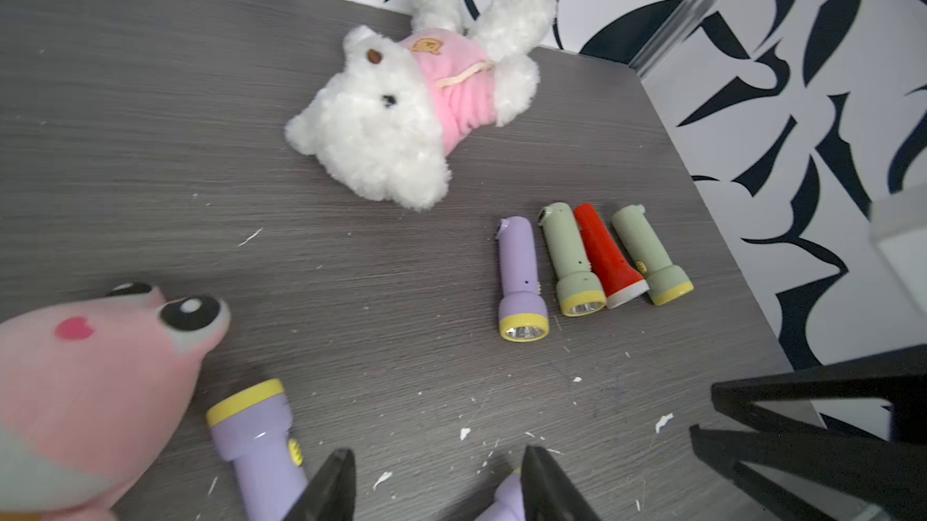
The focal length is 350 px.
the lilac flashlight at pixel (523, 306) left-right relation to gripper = right
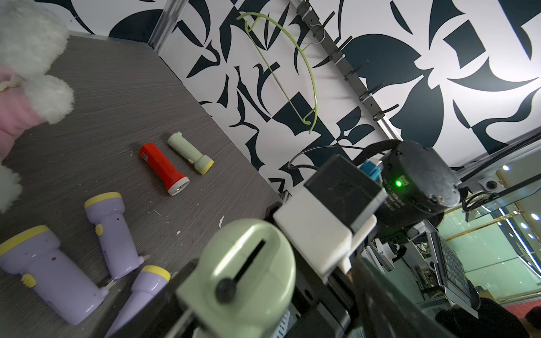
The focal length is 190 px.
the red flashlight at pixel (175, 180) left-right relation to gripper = left
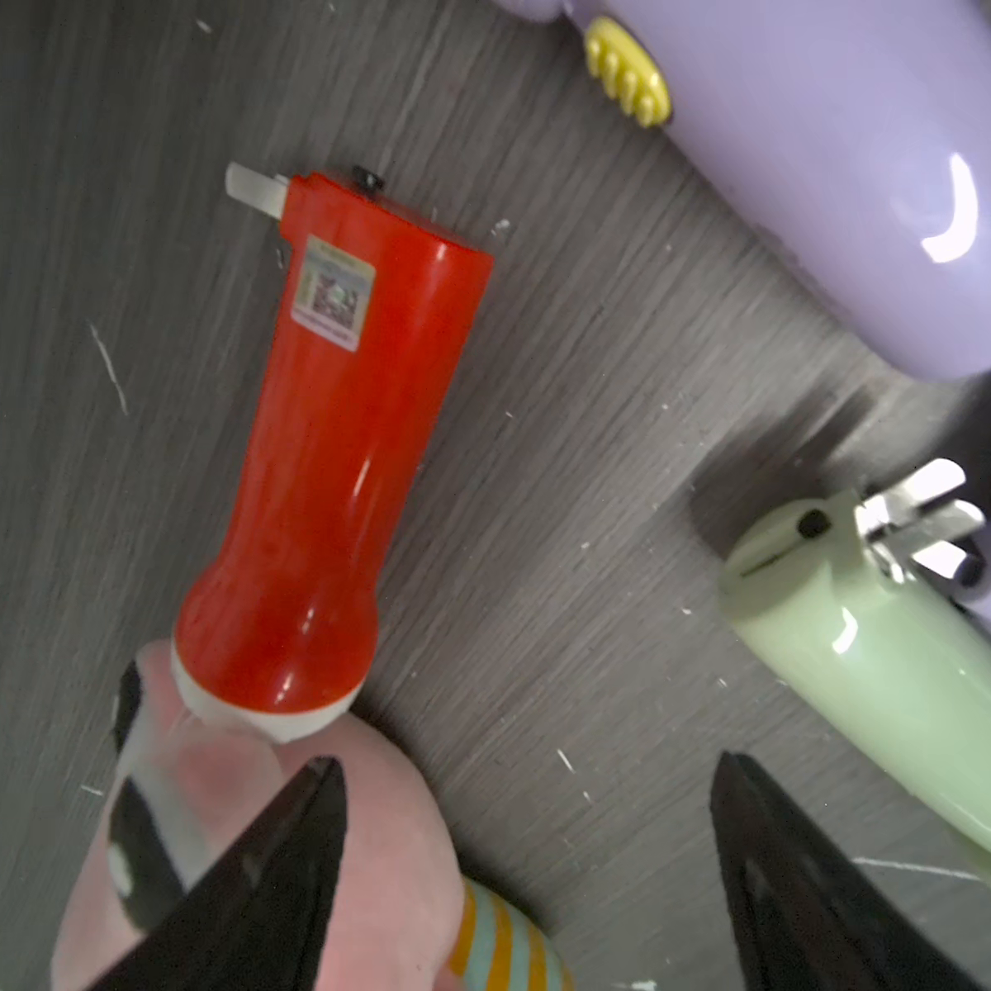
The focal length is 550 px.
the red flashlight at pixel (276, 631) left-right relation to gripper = left
